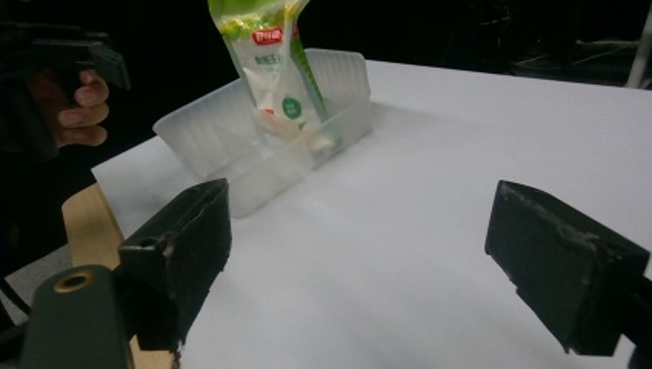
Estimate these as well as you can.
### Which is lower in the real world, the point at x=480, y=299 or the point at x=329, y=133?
The point at x=480, y=299.

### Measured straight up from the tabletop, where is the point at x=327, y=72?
0.067 m.

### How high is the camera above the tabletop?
0.222 m.

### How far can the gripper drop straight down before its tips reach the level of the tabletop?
0.148 m.

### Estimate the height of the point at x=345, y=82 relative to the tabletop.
0.057 m.

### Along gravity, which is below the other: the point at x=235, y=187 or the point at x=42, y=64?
The point at x=235, y=187.

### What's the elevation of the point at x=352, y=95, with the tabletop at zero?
0.043 m.

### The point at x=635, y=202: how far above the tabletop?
0.000 m.

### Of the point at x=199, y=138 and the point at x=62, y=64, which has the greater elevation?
The point at x=62, y=64.

